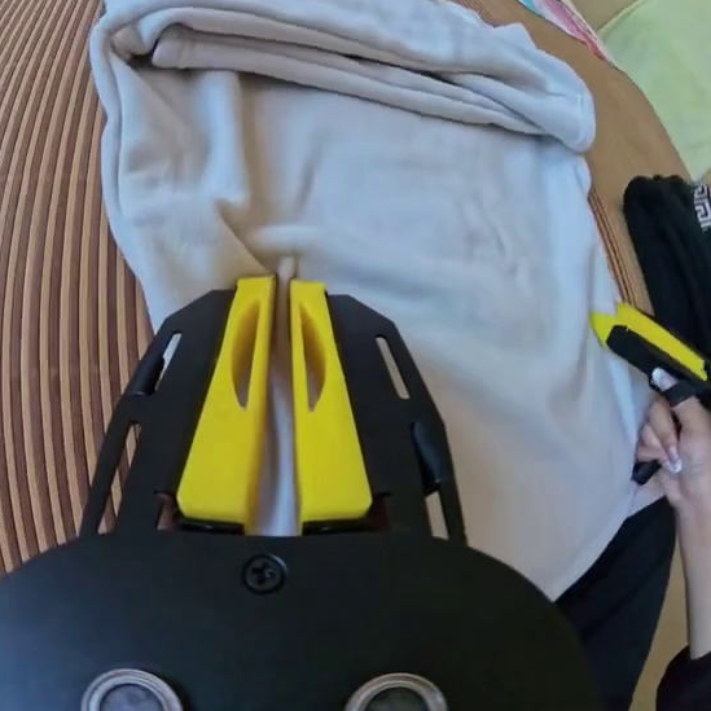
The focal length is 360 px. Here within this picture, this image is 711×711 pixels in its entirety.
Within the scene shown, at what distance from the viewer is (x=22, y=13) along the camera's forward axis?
0.14 m

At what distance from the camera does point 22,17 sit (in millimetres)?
141

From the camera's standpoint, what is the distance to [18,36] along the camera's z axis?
0.465ft

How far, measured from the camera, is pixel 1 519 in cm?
12.5

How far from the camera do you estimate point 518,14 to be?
0.67m

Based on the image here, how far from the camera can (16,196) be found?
5.60 inches
